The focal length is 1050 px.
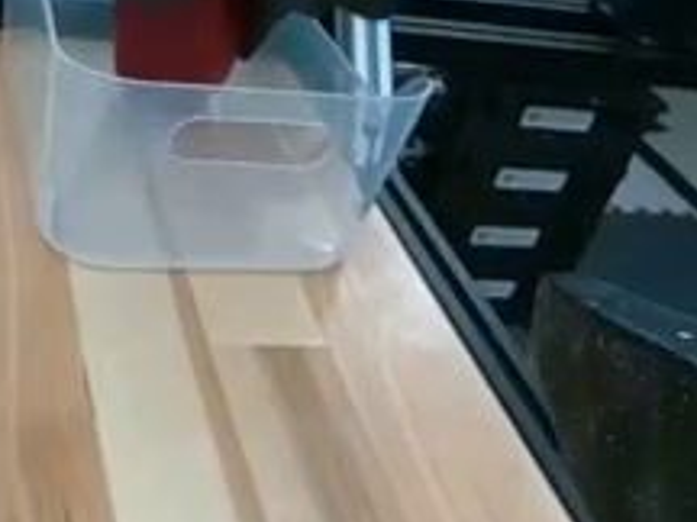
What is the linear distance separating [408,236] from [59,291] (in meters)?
0.155

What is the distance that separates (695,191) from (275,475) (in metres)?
2.422

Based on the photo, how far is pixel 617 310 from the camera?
0.103m

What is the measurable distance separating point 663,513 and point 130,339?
266 millimetres

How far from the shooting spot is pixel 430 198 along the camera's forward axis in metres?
0.641

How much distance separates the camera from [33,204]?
38.7cm

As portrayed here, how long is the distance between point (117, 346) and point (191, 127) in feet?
0.249

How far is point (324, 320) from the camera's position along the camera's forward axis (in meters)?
0.386

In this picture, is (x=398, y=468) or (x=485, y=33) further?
(x=485, y=33)

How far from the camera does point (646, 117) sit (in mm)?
670

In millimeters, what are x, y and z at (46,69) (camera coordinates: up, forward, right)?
(65, 343, -102)

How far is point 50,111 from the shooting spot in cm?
33.4

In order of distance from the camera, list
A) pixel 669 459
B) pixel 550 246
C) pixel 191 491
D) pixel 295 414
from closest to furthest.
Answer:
1. pixel 669 459
2. pixel 191 491
3. pixel 295 414
4. pixel 550 246

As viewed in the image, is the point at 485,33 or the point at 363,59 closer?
the point at 363,59

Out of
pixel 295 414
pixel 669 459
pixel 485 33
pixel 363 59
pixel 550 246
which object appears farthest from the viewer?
pixel 550 246

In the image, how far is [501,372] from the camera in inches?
15.48

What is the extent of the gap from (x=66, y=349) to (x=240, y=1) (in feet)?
0.537

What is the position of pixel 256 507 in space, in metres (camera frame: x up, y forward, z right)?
(-0.070, 0.307, -0.027)

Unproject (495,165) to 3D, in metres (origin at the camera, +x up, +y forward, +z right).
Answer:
(0.057, 0.644, 0.082)

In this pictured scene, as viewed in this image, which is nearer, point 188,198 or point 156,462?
point 156,462

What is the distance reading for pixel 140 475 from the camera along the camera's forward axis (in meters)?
0.300

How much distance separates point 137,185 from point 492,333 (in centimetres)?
14.4

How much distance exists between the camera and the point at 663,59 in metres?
0.656
